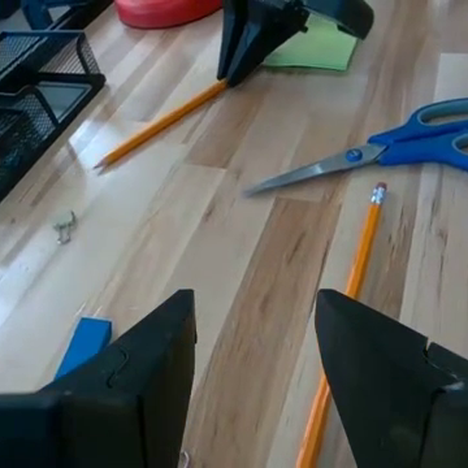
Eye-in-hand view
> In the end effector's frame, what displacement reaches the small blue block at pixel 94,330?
86 millimetres left, 77 millimetres down, 112 millimetres forward
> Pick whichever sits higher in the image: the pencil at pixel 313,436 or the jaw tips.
The jaw tips
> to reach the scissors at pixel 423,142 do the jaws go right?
Yes
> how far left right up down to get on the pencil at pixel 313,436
30 millimetres right, 93 millimetres down
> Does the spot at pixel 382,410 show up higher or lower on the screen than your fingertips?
Lower
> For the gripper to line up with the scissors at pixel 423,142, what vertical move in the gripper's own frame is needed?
20 millimetres up
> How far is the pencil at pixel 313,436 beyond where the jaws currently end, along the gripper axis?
50 millimetres
